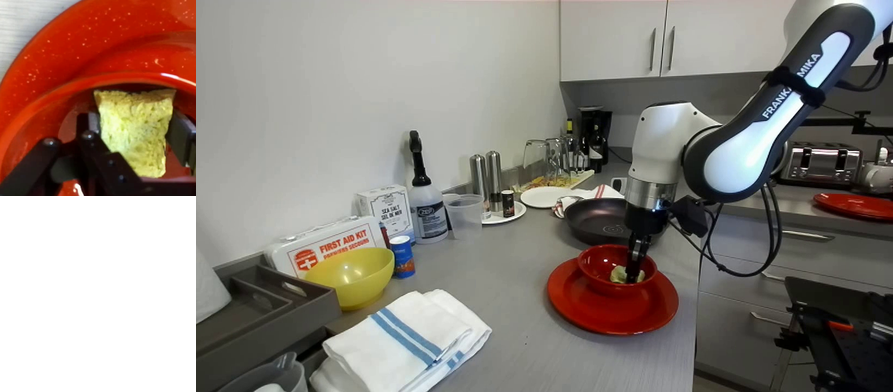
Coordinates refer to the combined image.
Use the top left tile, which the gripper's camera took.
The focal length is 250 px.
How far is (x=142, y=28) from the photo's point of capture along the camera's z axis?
14.4 cm

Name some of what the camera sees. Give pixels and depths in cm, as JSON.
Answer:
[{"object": "sponge", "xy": [136, 134], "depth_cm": 15.8}]

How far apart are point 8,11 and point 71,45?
0.168 feet

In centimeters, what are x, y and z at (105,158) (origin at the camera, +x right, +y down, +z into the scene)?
(0.3, 2.5, 10.2)

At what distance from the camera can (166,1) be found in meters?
0.14

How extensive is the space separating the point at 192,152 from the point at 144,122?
0.117 feet

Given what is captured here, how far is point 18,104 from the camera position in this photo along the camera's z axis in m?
0.16

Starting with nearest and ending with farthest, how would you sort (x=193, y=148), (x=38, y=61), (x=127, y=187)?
1. (x=127, y=187)
2. (x=193, y=148)
3. (x=38, y=61)

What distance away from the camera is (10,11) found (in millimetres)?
159

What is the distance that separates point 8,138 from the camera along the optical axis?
155mm

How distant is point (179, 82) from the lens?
15.1 cm

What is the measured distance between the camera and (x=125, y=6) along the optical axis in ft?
0.45

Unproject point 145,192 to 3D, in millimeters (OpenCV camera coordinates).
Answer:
(15, 31, 82)

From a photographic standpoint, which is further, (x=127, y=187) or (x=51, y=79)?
(x=51, y=79)

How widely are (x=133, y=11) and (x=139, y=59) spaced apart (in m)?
0.03

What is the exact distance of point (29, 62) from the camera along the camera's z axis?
149 millimetres

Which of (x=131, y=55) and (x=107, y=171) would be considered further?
(x=131, y=55)

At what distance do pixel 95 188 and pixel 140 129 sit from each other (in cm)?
6.1
